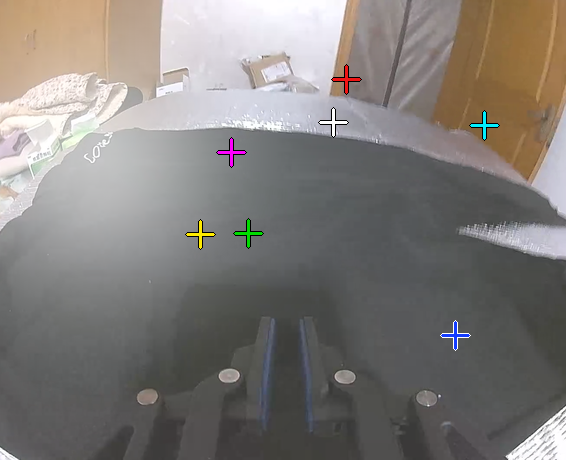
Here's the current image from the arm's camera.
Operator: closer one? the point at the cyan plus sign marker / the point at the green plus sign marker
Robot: The point at the green plus sign marker.
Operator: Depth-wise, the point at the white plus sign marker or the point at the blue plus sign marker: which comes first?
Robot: The point at the blue plus sign marker.
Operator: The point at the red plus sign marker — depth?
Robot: 147.6 centimetres.
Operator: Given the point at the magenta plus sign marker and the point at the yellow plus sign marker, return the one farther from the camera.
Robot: The point at the magenta plus sign marker.
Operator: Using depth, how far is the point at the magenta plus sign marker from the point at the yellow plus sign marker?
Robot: 11.2 centimetres.
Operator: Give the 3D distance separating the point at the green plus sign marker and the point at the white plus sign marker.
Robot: 30.3 centimetres.
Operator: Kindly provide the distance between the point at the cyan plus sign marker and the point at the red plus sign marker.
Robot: 88.3 centimetres.
